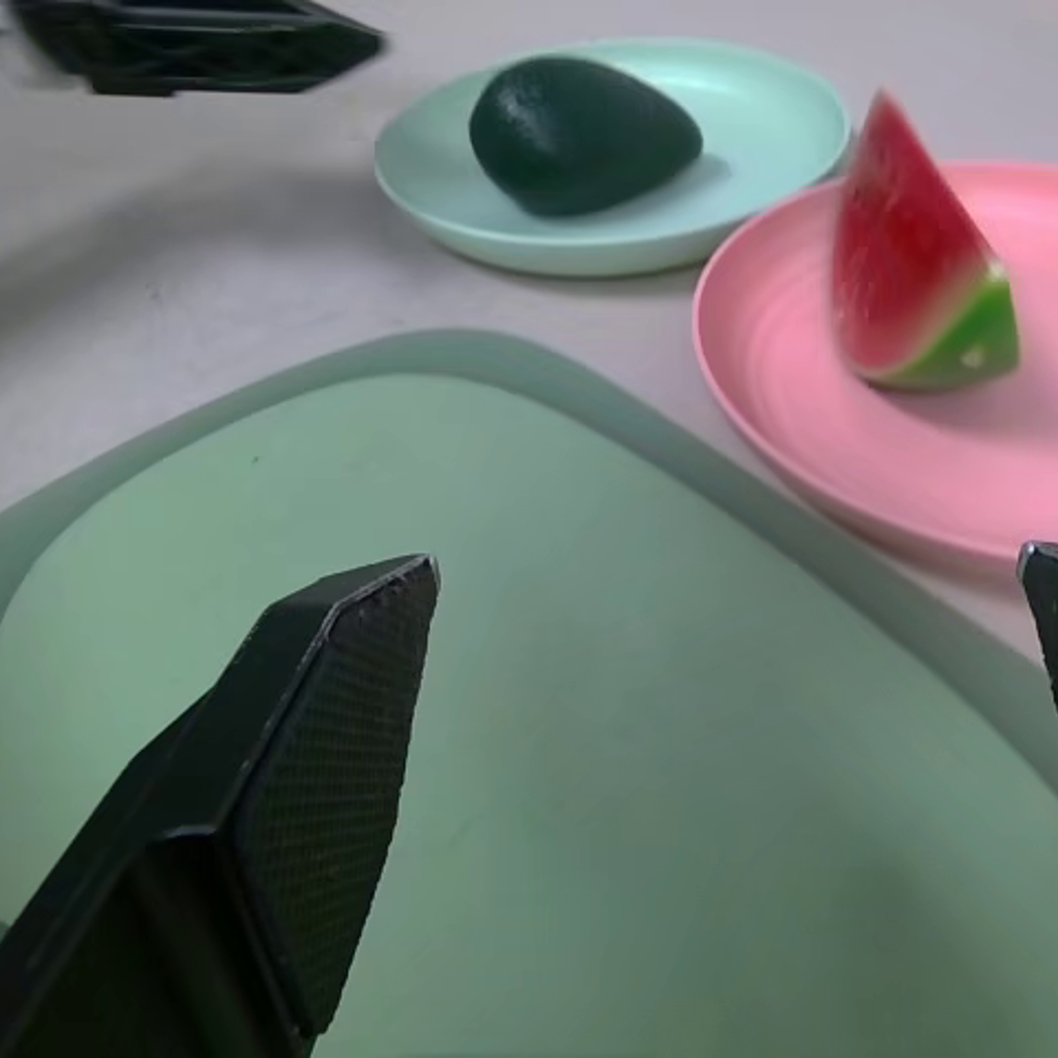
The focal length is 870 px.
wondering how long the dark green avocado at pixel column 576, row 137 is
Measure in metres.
0.092 metres
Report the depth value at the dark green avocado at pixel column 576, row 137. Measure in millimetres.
323 millimetres
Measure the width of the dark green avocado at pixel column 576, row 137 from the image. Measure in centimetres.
5.5 centimetres
